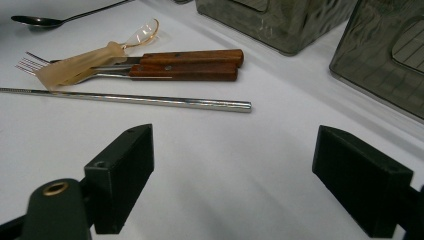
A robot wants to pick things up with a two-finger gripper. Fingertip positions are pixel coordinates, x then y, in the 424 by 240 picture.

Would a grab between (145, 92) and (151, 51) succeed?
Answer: Yes

